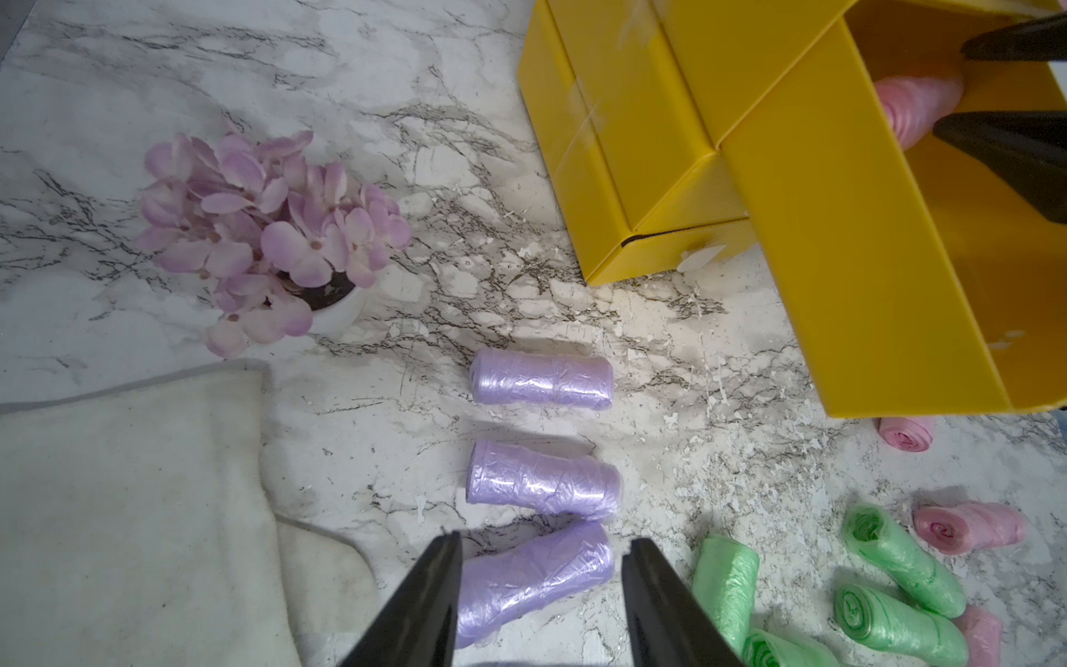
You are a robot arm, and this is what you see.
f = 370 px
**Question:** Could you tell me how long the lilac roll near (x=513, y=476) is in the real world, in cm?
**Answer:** 10.0

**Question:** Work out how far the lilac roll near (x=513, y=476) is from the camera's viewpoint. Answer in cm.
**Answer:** 23.0

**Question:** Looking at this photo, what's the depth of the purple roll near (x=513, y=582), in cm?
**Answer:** 21.6

